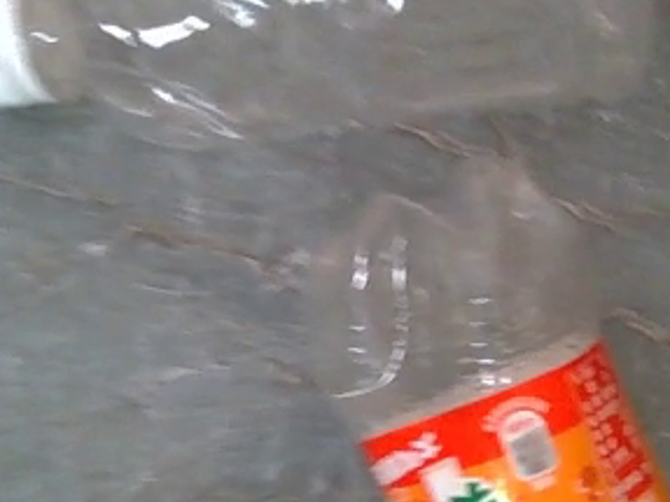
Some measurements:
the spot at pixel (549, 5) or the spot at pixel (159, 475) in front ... The spot at pixel (549, 5).
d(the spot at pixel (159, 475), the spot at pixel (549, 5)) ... 0.141 metres.
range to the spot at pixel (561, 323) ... 0.182 metres.
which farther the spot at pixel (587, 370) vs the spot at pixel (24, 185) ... The spot at pixel (24, 185).
